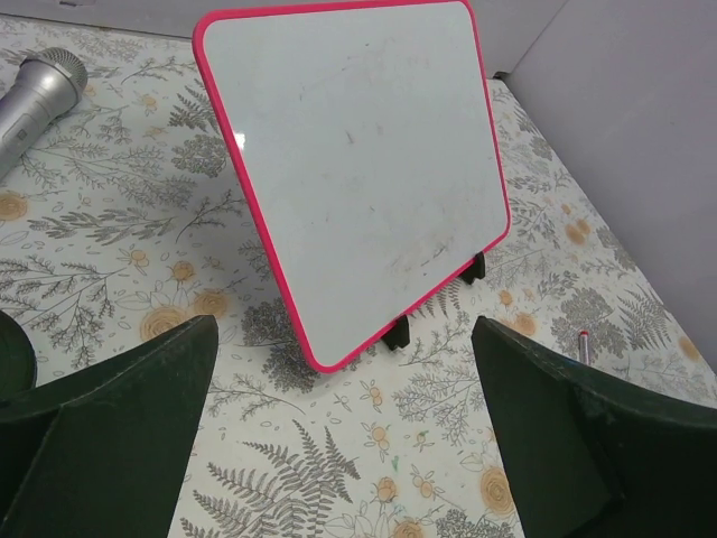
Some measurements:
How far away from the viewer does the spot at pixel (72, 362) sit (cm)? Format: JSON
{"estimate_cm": 30.9}

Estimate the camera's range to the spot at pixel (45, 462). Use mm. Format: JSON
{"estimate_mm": 66}

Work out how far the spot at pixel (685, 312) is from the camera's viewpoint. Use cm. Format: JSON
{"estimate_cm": 71.5}

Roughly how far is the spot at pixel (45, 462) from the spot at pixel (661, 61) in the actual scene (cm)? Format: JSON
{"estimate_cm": 90.5}

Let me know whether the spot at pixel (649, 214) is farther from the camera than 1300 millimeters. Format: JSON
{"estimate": false}

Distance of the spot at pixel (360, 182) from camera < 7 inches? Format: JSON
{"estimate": false}

